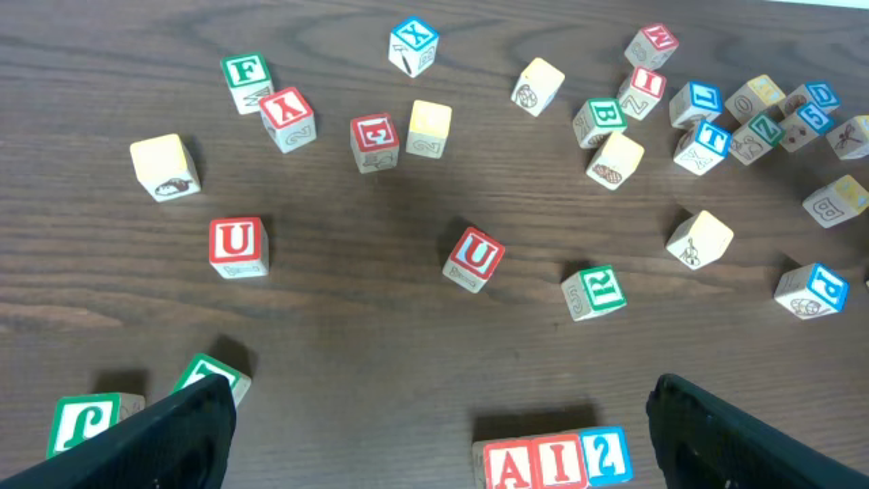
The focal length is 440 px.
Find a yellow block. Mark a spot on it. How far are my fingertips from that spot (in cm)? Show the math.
Where the fingertips would meet: at (433, 401), depth ~ 9.5 cm
Yellow block: at (432, 114), depth ~ 33.6 cm
Forward = object depth - fingertip depth = 33.6 - 9.5 = 24.1 cm
Right of the fingertips ~ -0.3 cm
Down from the fingertips ~ -13.3 cm
Distance = sqrt(forward**2 + right**2 + down**2) = sqrt(24.1**2 + (-0.3)**2 + (-13.3)**2) = 27.5 cm
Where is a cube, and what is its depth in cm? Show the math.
Position in the image: (236, 235)
Opposite edges: (238, 218), (238, 277)
Size in pixels = 277 - 218 = 59 px
True size ~ 4.0 cm
Depth = focal length * true size / size in pixels = 440 * 4.0 / 59 = 29.8 cm
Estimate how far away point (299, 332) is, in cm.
29.0
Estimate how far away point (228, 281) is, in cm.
29.5
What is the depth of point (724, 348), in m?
0.337
